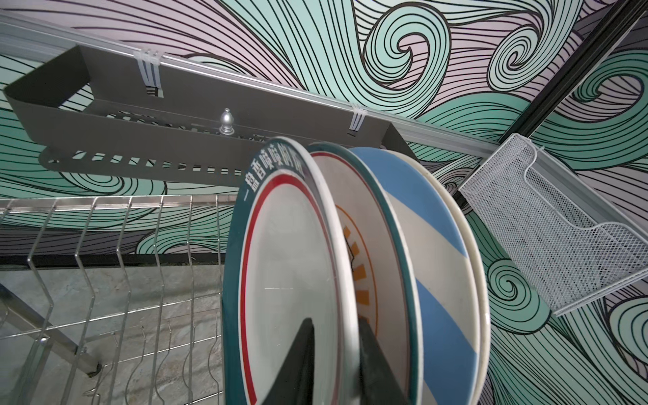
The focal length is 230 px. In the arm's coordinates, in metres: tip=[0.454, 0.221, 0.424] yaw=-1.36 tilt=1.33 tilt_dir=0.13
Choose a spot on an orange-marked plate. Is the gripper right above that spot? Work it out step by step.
Orange-marked plate: pixel (365, 273)
Where the gripper would land: (330, 329)
Offset right in the picture ≈ 0.015 m
Offset up in the picture ≈ 0.024 m
Picture right, in the arm's axes = (cos(yaw), sin(yaw)) = (cos(-1.36), sin(-1.36)) = (0.209, -0.978)
Picture up, in the arm's axes = (-sin(yaw), cos(yaw)) = (0.978, 0.209)
Move = offset right * picture right + offset up * picture up = 0.015 * (0.209, -0.978) + 0.024 * (0.978, 0.209) = (0.027, -0.010) m
New position = tip + move = (0.454, 0.221) + (0.027, -0.010) = (0.481, 0.211) m
Length of the move = sqrt(0.027^2 + (-0.010)^2) = 0.029 m
Lined up (within 0.02 m)? 0.029 >= 0.02, so no
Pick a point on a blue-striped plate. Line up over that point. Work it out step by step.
Blue-striped plate: pixel (431, 245)
Where the gripper would land: (330, 329)
Offset right in the picture ≈ 0.050 m
Offset up in the picture ≈ 0.038 m
Picture right, in the arm's axes = (cos(yaw), sin(yaw)) = (cos(-1.36), sin(-1.36)) = (0.209, -0.978)
Picture up, in the arm's axes = (-sin(yaw), cos(yaw)) = (0.978, 0.209)
Move = offset right * picture right + offset up * picture up = 0.050 * (0.209, -0.978) + 0.038 * (0.978, 0.209) = (0.048, -0.041) m
New position = tip + move = (0.454, 0.221) + (0.048, -0.041) = (0.502, 0.180) m
Length of the move = sqrt(0.048^2 + (-0.041)^2) = 0.063 m
Lined up to begin with (within 0.02 m)? 0.063 >= 0.02, so no
